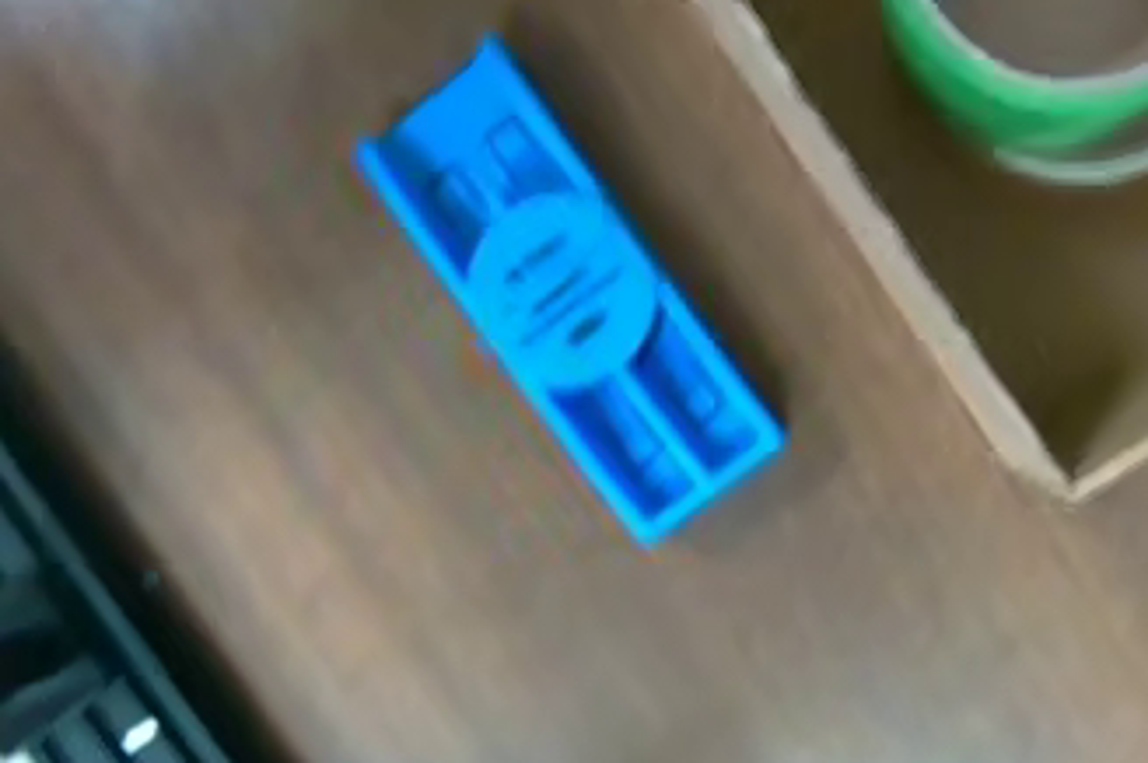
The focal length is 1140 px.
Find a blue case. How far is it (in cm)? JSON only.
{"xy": [631, 383], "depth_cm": 32.5}
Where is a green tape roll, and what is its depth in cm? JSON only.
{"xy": [1037, 117], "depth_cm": 29.2}
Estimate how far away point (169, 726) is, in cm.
36.5
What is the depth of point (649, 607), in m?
0.361
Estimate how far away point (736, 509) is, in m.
0.354
